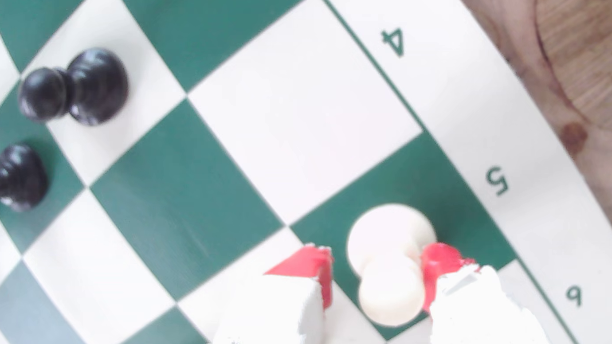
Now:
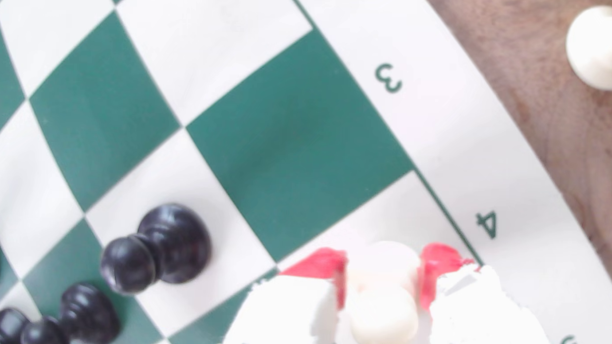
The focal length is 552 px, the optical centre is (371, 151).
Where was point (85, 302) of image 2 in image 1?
[18, 161]
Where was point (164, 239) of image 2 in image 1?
[84, 78]
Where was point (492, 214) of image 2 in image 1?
[398, 31]
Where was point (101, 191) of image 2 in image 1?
[35, 51]
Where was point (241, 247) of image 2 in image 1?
[155, 80]
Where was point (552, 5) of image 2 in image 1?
out of view
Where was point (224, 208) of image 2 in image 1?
[140, 45]
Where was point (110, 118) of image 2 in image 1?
out of view
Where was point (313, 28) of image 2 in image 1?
out of view
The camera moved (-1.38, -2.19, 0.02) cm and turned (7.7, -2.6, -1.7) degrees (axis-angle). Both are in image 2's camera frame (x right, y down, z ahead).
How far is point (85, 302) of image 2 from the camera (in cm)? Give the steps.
Match in image 1: (18, 161)
Lens distortion: too large to triangulate
Depth by eye: about 11.1 cm
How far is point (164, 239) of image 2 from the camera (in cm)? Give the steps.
Match in image 1: (84, 78)
Lens distortion: too large to triangulate
Depth by eye: about 10.4 cm
